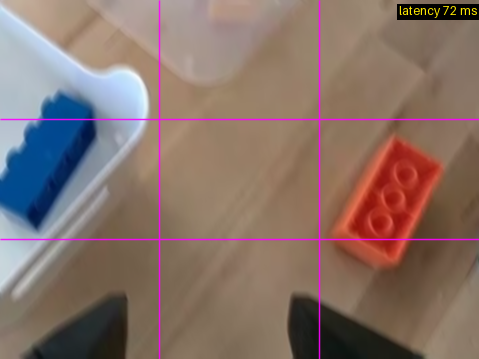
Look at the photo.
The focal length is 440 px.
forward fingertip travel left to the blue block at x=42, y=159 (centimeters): 11.5
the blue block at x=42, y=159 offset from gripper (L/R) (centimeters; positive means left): 7.5
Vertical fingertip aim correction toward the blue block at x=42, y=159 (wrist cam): up
